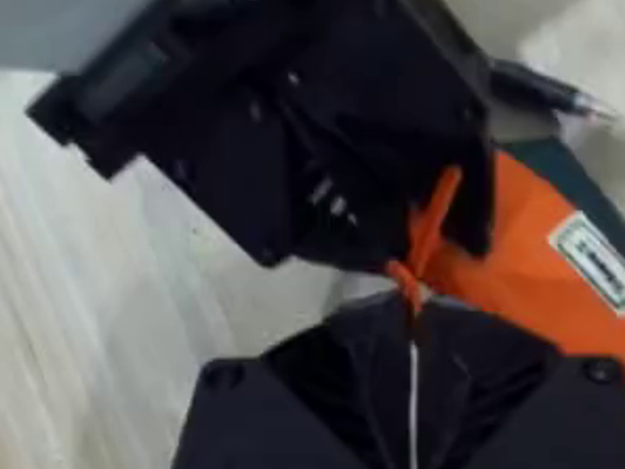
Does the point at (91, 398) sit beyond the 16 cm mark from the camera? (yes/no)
Yes.

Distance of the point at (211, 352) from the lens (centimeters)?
37.1 cm or so.

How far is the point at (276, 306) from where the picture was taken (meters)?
Looks like 0.355 m.

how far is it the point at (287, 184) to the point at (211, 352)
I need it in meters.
Just about 0.172 m.

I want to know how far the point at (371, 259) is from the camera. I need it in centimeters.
24.4 cm from the camera.

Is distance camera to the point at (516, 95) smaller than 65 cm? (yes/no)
Yes.

